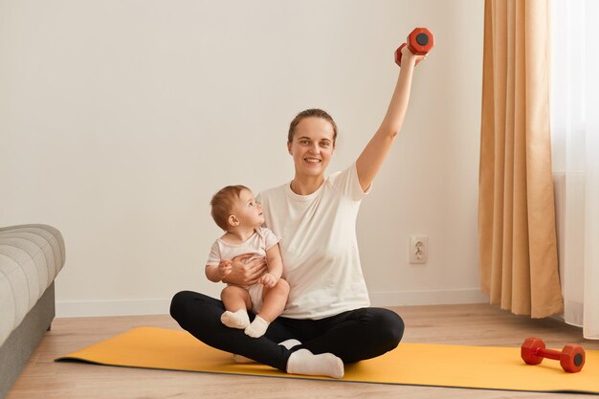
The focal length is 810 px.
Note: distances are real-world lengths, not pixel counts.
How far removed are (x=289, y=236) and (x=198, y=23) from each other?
1.44 metres

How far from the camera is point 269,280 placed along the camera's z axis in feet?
7.41

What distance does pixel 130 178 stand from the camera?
3.42 m

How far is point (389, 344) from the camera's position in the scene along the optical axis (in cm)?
219

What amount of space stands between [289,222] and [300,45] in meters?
1.38

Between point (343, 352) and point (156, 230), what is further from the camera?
point (156, 230)

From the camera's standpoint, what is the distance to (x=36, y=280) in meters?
2.13

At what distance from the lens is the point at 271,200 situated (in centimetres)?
244

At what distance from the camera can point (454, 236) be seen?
12.2 feet

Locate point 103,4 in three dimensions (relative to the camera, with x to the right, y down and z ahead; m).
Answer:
(-0.81, -0.81, 3.38)

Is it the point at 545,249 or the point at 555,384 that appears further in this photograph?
the point at 545,249

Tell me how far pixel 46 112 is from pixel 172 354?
135cm

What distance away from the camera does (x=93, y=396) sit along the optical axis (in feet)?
6.72

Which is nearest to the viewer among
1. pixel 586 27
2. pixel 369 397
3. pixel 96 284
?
pixel 369 397

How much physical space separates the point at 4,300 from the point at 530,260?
2001 millimetres

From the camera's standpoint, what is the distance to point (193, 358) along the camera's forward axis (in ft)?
8.05

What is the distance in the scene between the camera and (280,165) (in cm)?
353

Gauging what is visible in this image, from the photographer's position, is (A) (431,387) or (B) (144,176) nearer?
(A) (431,387)

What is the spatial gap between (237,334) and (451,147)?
180 cm

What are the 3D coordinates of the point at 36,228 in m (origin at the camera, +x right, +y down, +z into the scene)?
(-0.89, 0.10, 2.76)

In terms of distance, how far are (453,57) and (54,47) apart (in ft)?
5.71

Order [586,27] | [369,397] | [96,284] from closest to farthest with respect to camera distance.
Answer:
1. [369,397]
2. [586,27]
3. [96,284]

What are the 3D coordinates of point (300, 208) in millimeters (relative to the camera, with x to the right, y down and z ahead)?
(4, 25, 2396)
